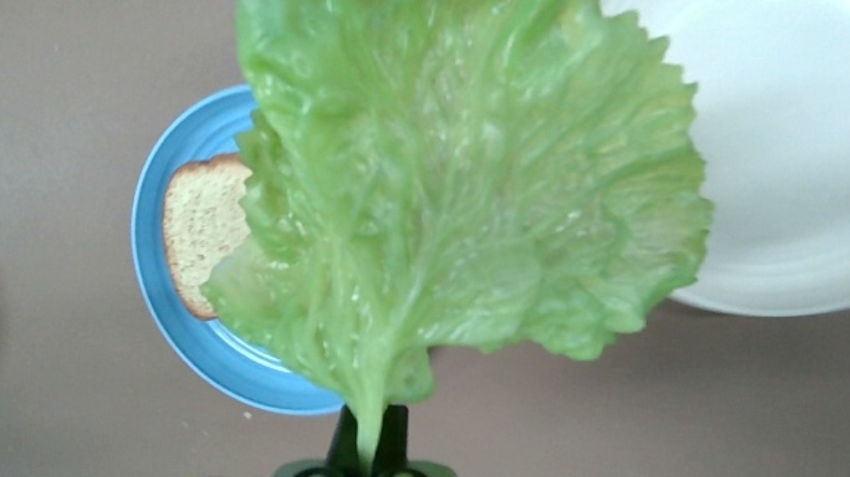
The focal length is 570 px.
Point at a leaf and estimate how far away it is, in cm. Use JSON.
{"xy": [455, 193], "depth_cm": 12.1}
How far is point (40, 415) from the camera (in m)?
0.47
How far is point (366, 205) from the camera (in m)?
0.12
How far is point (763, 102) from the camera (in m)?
0.28
